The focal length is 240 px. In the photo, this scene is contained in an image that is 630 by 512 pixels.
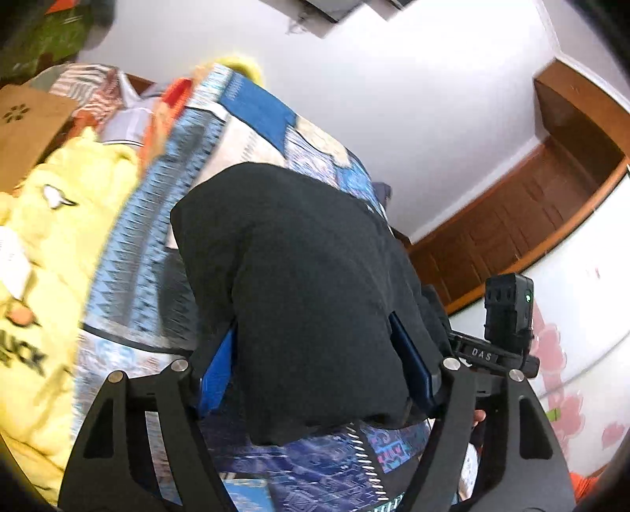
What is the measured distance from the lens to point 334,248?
0.129 metres

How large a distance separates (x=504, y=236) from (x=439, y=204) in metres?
0.682

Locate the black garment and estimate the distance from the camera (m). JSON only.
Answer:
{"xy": [315, 282], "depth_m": 0.113}

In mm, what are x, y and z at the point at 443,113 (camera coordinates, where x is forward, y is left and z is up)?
(1227, -833, 920)

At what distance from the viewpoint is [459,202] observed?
194.4cm

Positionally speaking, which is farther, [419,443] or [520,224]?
[520,224]

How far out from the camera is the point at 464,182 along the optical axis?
1785 millimetres

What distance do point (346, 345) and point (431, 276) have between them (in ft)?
7.140

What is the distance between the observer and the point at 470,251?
1.758 m

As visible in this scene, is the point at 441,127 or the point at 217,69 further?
the point at 441,127

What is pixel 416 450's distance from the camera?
0.249 meters

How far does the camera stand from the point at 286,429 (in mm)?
81

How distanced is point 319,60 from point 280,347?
1.306 meters

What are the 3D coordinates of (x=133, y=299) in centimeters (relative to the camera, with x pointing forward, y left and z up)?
(20.8, 20.2, -5.1)

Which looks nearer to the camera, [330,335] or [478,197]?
[330,335]

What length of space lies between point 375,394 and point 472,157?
2.107m

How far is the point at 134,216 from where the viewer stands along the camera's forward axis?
0.252 m

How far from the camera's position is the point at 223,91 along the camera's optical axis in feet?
1.152

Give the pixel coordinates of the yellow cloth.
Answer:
(58,244)
